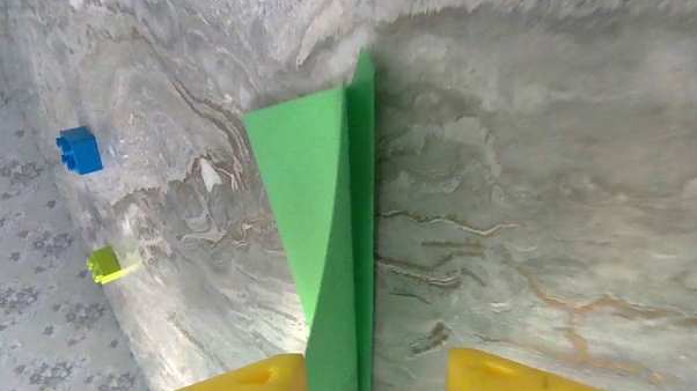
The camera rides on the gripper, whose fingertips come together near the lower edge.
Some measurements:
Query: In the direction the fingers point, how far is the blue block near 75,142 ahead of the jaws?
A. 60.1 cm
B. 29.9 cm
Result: B
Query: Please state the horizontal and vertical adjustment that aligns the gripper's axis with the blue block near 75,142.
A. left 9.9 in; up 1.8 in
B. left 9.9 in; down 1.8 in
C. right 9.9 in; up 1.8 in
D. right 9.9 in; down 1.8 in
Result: B
